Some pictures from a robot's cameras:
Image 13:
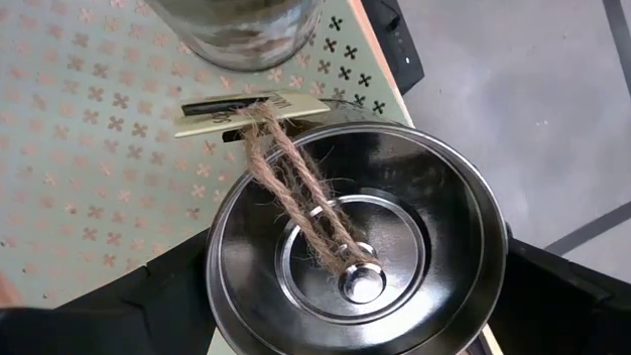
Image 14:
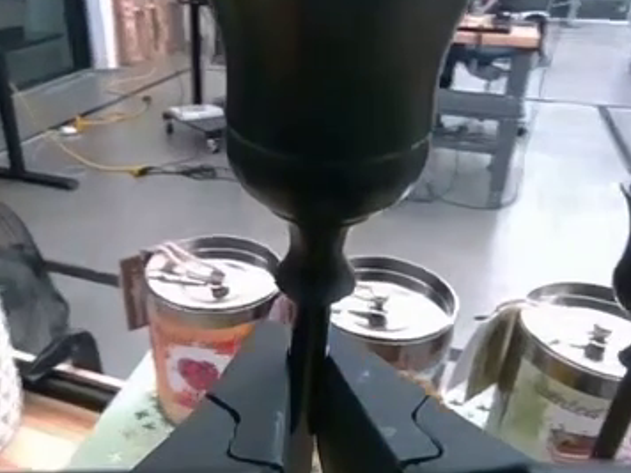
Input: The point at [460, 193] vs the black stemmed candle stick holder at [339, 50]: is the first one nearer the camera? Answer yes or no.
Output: No
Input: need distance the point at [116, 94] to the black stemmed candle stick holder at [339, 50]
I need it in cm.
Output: Approximately 504.3 centimeters
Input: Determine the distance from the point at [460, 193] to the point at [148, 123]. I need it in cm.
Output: Approximately 232.2 centimeters
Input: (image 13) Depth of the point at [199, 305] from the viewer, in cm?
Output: Approximately 8.0 centimeters
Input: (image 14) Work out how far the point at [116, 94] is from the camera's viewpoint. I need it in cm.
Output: Approximately 468.0 centimeters
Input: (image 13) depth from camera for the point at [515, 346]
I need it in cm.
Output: Approximately 8.1 centimeters
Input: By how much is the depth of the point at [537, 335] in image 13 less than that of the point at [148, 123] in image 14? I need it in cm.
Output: 415.0 centimeters
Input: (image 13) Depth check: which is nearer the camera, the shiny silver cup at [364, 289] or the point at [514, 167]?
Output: The shiny silver cup at [364, 289]
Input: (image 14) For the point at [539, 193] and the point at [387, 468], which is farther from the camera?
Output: The point at [539, 193]
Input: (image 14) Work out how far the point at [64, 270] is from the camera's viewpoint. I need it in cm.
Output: Approximately 238.2 centimeters
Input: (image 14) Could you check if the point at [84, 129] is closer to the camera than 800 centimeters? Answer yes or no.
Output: Yes
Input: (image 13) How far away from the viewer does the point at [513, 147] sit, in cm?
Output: Approximately 125.9 centimeters
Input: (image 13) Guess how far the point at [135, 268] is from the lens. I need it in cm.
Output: Approximately 17.3 centimeters
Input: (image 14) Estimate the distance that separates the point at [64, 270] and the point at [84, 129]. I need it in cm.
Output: Approximately 197.0 centimeters
